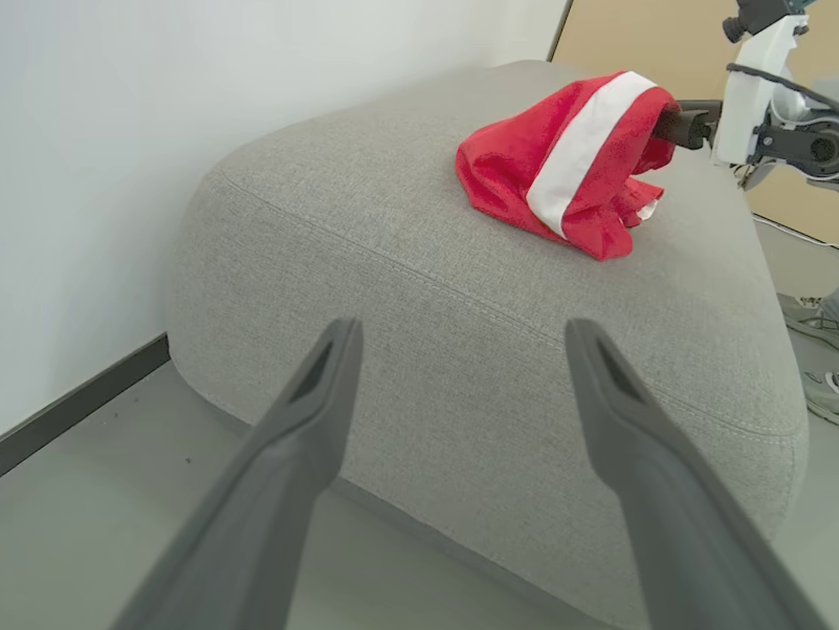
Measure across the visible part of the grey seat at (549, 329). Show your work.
Physical span ≈ 50.9 cm
Edges: (238, 149), (801, 476)
Span in pixels = √((801 - 238)² + (476 - 149)²) = 651 px
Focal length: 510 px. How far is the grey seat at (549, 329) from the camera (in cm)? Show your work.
Distance = focal length × physical span / span in pixels = 510 × 50.9 / 651 = 39.9 cm
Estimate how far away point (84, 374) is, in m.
0.529
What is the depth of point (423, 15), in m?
0.828
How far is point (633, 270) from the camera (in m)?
0.413
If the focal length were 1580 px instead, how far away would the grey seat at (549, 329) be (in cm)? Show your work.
Distance = focal length × physical span / span in pixels = 1580 × 50.9 / 651 = 123.5 cm
